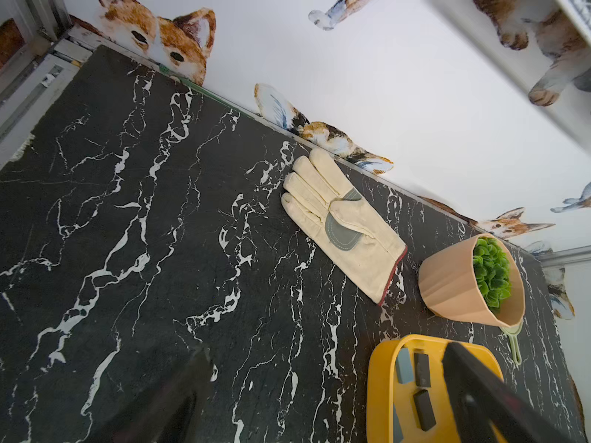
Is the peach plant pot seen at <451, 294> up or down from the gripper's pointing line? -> down
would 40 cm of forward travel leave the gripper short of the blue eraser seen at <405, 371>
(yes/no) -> no
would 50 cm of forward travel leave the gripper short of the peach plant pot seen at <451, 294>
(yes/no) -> no
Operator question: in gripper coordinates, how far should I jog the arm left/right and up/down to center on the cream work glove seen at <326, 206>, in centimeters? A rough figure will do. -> 1 cm left, then 8 cm down
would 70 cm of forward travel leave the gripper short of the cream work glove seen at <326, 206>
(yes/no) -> no
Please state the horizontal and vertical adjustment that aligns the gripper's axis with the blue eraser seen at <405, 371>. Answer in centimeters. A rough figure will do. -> 12 cm right, then 28 cm down
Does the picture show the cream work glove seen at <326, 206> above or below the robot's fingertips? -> above
